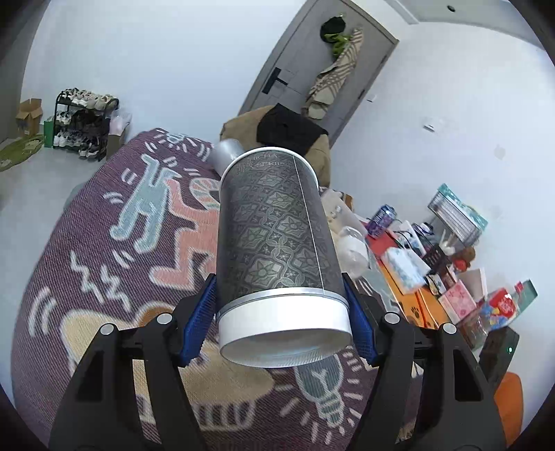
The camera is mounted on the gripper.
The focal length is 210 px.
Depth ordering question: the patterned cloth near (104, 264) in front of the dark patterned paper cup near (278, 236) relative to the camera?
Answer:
nope
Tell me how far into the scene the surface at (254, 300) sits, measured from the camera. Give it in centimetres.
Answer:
8.2 cm
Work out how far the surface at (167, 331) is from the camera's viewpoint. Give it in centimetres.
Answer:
6.6 cm
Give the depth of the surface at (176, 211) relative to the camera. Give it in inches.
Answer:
12.6 in
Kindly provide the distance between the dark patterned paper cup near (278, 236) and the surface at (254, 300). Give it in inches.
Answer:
1.3 in
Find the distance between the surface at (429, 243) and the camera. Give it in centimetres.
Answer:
73.7 cm
